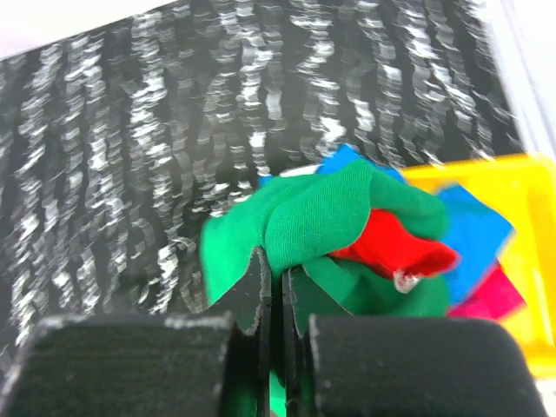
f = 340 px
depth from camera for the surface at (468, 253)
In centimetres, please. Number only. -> 43.3
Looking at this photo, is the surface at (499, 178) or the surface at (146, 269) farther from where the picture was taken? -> surface at (146, 269)
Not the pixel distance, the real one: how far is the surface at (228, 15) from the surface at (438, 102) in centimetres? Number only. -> 41.9
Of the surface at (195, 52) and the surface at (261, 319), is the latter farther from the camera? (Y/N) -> N
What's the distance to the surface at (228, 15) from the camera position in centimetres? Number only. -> 64.1
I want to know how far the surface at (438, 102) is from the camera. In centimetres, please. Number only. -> 51.3
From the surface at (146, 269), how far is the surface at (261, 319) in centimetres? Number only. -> 55.3
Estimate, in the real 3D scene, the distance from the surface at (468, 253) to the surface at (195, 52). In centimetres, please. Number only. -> 57.6
